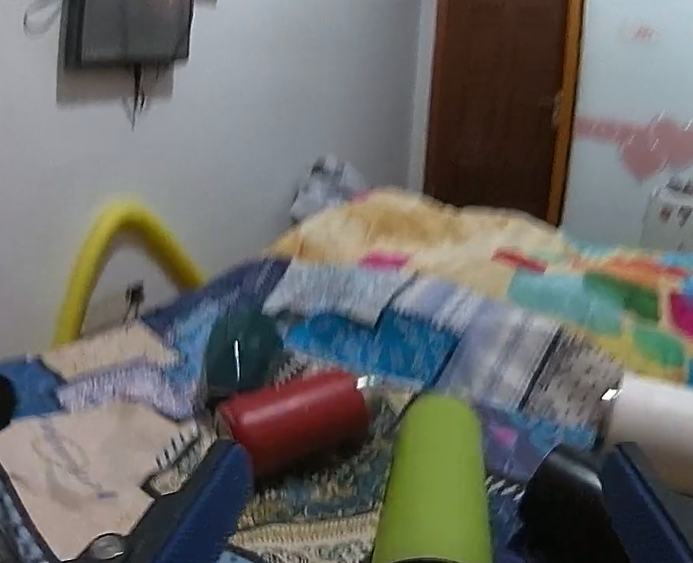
I'm trying to figure out if the spot at pixel 513,191 or the spot at pixel 129,206 is closer to the camera. Which? Answer: the spot at pixel 129,206
I'm trying to figure out if the spot at pixel 331,197 or the spot at pixel 432,299 is closer to the camera. Which? Answer: the spot at pixel 432,299
I'm trying to figure out if the spot at pixel 349,131 or the spot at pixel 62,455 is closer to the camera. Which? Answer: the spot at pixel 62,455
Distance between the spot at pixel 331,197 and the spot at pixel 349,131 please
Use feet. Answer: ~1.8 feet
